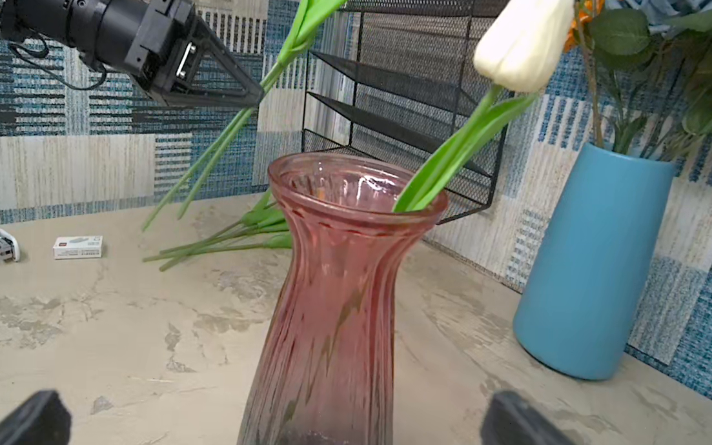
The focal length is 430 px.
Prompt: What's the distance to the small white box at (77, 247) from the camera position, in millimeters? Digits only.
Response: 513

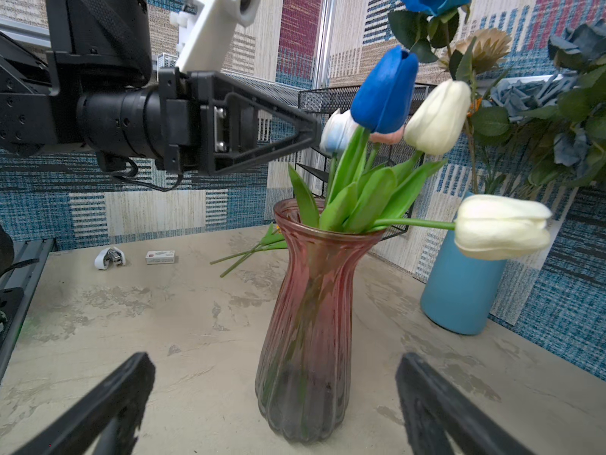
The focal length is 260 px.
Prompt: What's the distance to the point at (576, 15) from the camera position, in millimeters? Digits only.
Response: 434

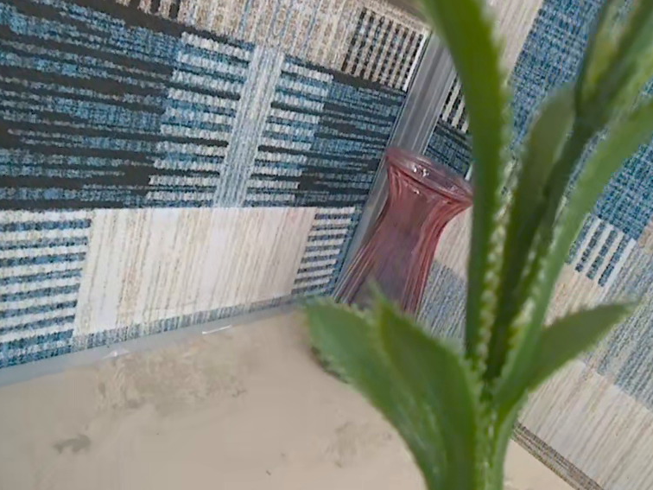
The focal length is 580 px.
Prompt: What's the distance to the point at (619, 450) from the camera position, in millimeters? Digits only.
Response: 596

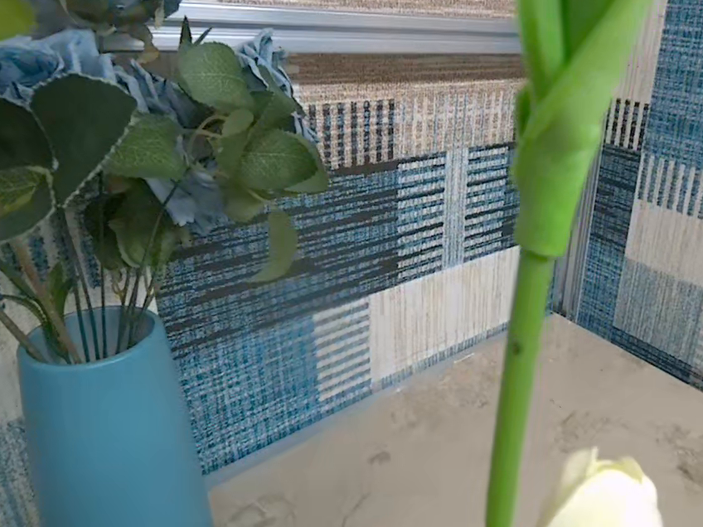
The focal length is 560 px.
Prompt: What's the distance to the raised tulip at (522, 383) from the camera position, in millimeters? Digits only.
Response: 79

